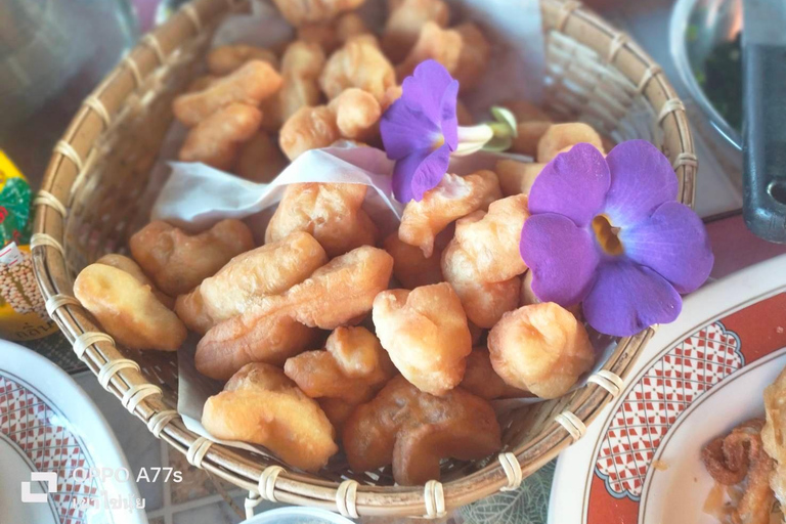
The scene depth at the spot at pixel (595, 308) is thirty-four centimetres.
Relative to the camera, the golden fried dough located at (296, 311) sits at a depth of thirty-four centimetres.
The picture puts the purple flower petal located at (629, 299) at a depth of thirty-three centimetres.
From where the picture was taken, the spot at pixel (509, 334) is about thirty-two centimetres away.
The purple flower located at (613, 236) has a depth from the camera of thirty-five centimetres.
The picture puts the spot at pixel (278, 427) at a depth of thirty-three centimetres.
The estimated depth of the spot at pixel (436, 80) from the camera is thirty-six centimetres.
